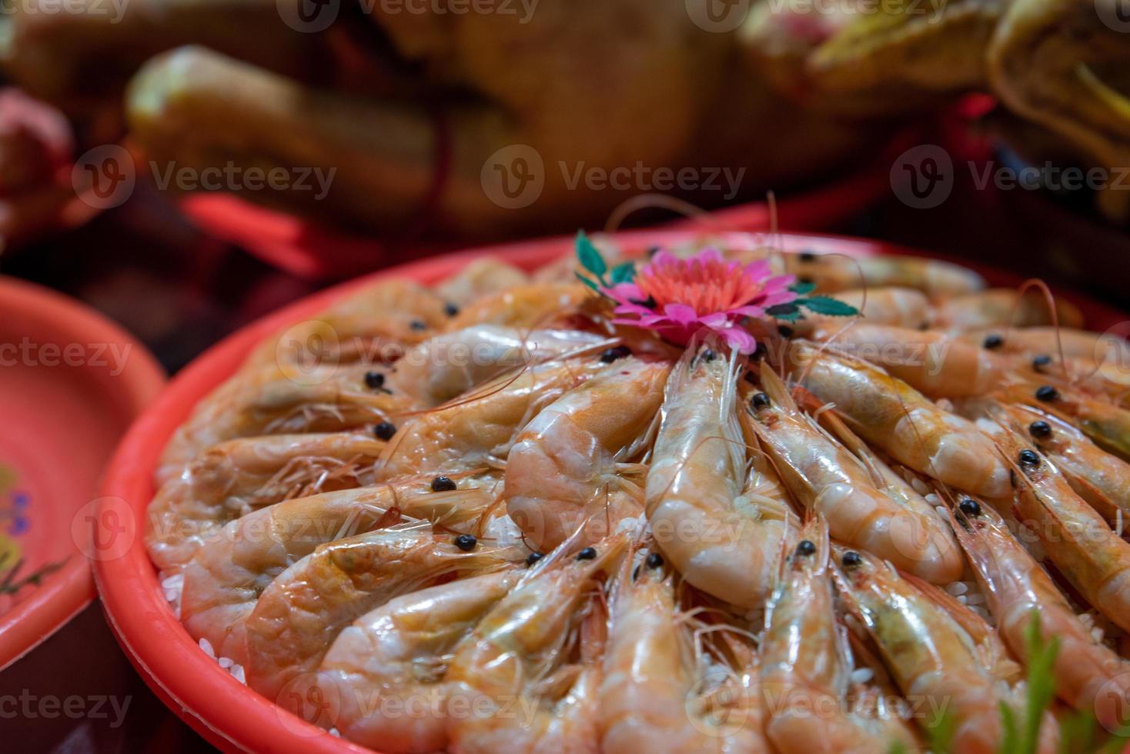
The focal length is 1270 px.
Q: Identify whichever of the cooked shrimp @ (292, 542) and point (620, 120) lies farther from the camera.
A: Of the cooked shrimp @ (292, 542) and point (620, 120), the more remote from the camera is point (620, 120).
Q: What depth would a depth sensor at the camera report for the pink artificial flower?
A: Measured from the camera, the pink artificial flower is 13.6 inches away.
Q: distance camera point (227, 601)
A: The distance between the camera and point (227, 601) comes out to 12.8 inches.
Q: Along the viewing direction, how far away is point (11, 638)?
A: Relative to the camera, point (11, 638) sits at a depth of 13.0 inches.
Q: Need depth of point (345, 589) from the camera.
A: The distance between the camera and point (345, 589) comes out to 12.5 inches.
